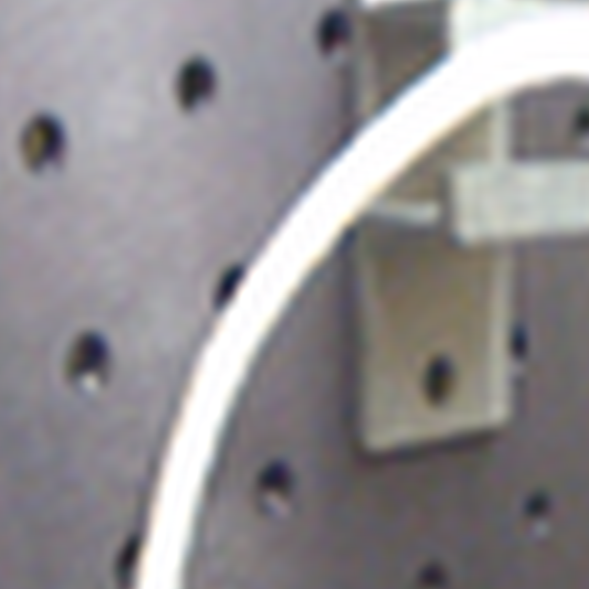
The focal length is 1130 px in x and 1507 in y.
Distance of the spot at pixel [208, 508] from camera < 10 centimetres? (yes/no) no
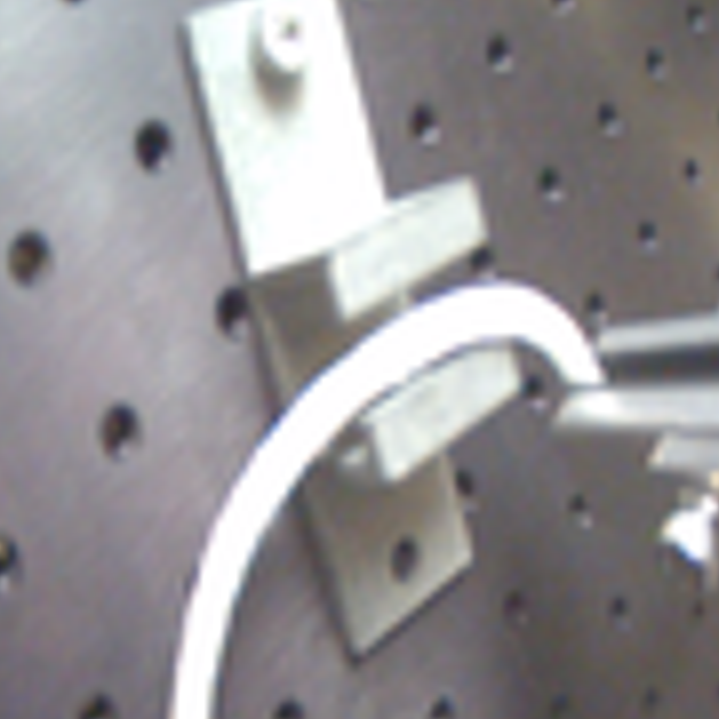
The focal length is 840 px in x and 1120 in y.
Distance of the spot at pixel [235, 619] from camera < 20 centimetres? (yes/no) yes
